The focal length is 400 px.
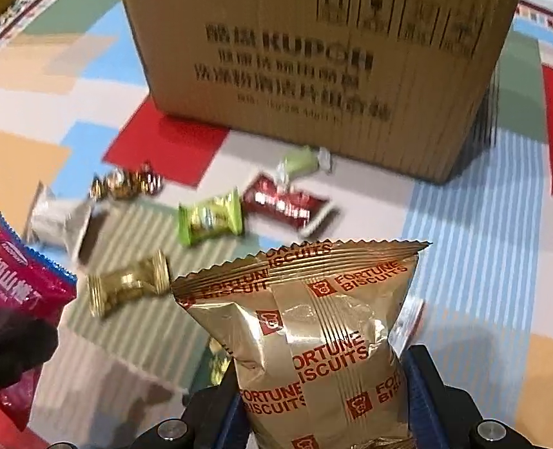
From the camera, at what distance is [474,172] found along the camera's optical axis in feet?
0.875

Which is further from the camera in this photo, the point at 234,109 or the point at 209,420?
the point at 234,109

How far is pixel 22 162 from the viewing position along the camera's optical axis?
1.045 ft

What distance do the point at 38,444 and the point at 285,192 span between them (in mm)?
239

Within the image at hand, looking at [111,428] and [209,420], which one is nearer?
[209,420]

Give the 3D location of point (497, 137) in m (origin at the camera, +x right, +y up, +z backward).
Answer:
(0.176, 0.074, -0.282)

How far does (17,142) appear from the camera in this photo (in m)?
0.334

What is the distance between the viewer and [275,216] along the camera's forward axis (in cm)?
25.2

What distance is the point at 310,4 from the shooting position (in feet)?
0.591

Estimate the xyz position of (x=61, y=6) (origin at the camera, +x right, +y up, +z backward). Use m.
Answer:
(-0.342, 0.336, -0.481)

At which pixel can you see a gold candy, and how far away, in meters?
[127, 283], 0.242 meters

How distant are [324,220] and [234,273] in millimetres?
166

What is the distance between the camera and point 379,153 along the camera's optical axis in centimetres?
25.7

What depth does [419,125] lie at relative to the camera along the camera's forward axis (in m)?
0.221

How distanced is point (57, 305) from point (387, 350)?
4.72 inches

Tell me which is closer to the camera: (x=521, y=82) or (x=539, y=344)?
(x=539, y=344)

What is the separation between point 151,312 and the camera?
240mm

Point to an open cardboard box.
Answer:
(318, 62)

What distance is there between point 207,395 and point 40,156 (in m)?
0.321
